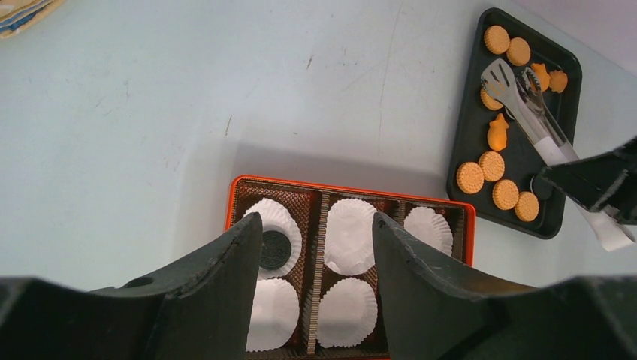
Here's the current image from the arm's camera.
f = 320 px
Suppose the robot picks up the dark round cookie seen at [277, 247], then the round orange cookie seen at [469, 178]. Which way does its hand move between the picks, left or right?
right
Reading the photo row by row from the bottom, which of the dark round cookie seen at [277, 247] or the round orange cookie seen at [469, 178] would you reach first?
the dark round cookie
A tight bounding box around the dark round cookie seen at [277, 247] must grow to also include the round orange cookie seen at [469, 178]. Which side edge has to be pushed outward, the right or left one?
right
